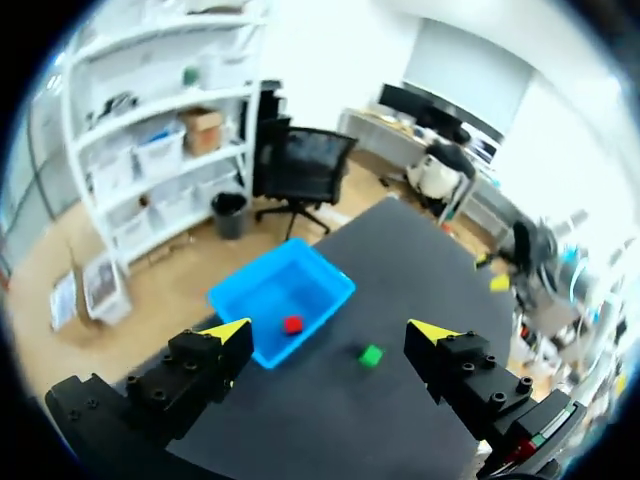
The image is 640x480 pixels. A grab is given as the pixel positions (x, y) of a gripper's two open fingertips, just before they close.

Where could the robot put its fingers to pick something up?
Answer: [[358, 350], [378, 364]]

